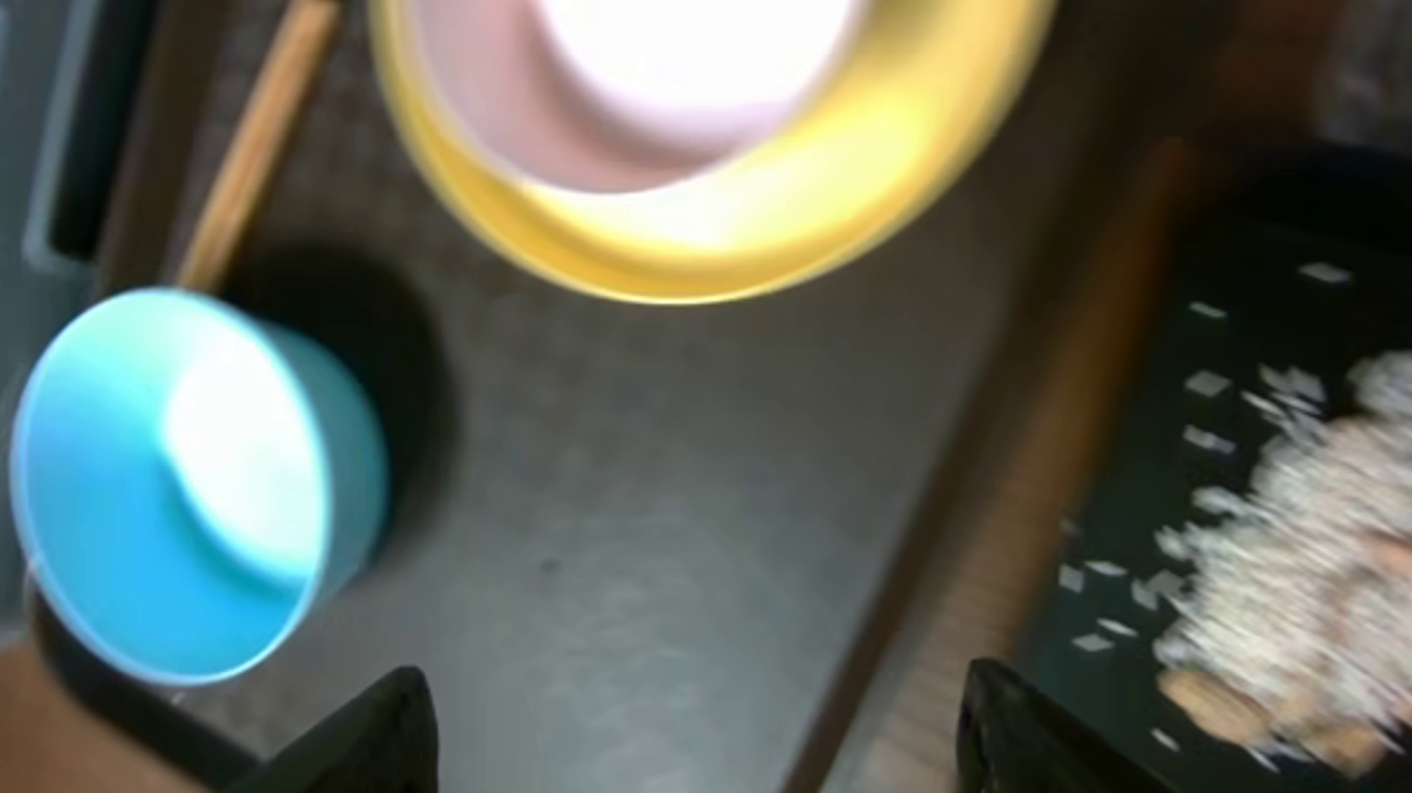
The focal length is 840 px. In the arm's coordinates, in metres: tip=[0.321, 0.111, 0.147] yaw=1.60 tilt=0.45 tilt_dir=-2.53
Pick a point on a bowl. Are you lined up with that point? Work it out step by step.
Bowl: at (617, 75)
Spot straight below the gripper: (819, 521)
Gap right in the picture: about -0.060 m
Gap up in the picture: about 0.131 m
Picture right, in the arm's axes = (cos(yaw), sin(yaw)) = (cos(1.60), sin(1.60)) = (-0.029, 1.000)
Picture up, in the arm's axes = (-sin(yaw), cos(yaw)) = (-1.000, -0.029)
Move = gap right * picture right + gap up * picture up = -0.060 * (-0.029, 1.000) + 0.131 * (-1.000, -0.029) = (-0.129, -0.064) m
Goal = tip + move = (0.321, 0.111) + (-0.129, -0.064) = (0.192, 0.047) m
Distance to move = sqrt((-0.129)^2 + (-0.064)^2) = 0.144 m
Lined up (within 0.02 m)? 0.144 >= 0.02, so no
